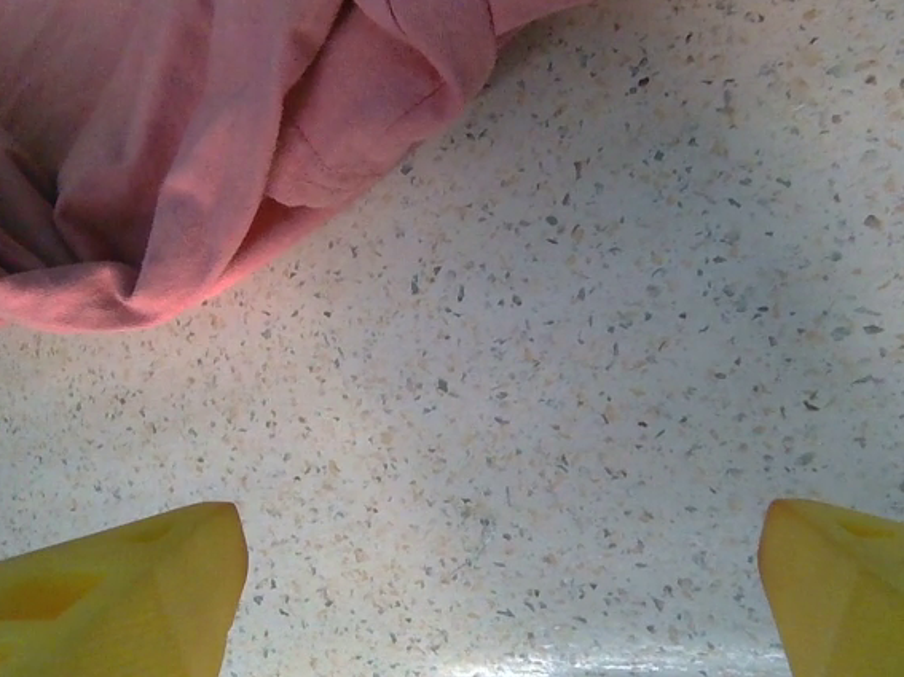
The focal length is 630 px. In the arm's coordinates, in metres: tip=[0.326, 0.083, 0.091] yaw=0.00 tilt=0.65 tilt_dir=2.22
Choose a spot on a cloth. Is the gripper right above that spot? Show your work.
Cloth: pixel (190, 13)
Spot straight below the gripper: (624, 444)
Offset right in the picture ≈ -0.132 m
Offset up in the picture ≈ 0.133 m
Picture right, in the arm's axes = (cos(yaw), sin(yaw)) = (cos(0.00), sin(0.00)) = (1.000, 0.000)
Picture up, in the arm's axes = (-sin(yaw), cos(yaw)) = (0.000, 1.000)
Move = offset right × picture right + offset up × picture up = -0.132 × (1.000, 0.000) + 0.133 × (0.000, 1.000) = (-0.132, 0.133) m
Target = tip + move = (0.326, 0.083) + (-0.132, 0.133) = (0.194, 0.216) m
Length of the move = √((-0.132)² + 0.133²) = 0.187 m
Lined up (within 0.02 m)? 0.187 ≥ 0.02, so no
